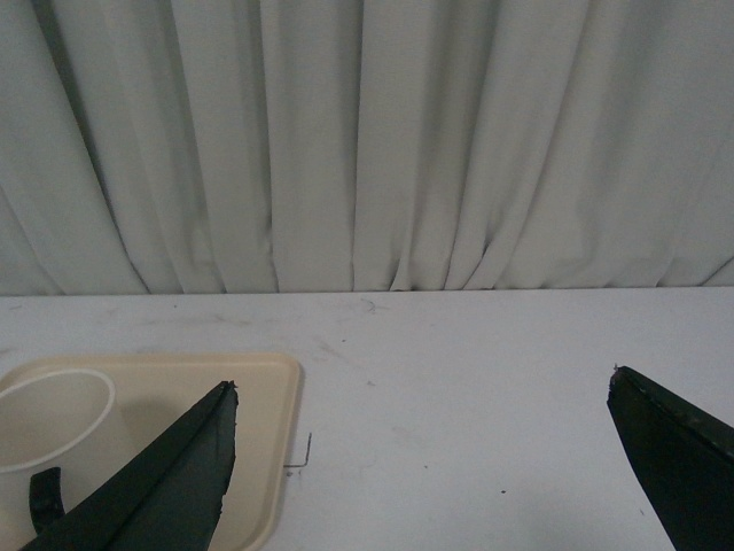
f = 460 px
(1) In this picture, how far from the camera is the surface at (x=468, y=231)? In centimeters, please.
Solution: Somewhere near 54.9cm.
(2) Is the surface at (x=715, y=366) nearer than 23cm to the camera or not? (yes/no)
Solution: no
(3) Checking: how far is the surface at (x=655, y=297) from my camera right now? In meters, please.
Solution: Maybe 0.598m.
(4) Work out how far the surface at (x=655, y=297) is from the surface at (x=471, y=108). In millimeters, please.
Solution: Around 359mm.
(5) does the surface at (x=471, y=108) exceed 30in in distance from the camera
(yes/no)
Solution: no
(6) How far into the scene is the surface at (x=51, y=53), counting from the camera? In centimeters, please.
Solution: Depth: 44.5cm.
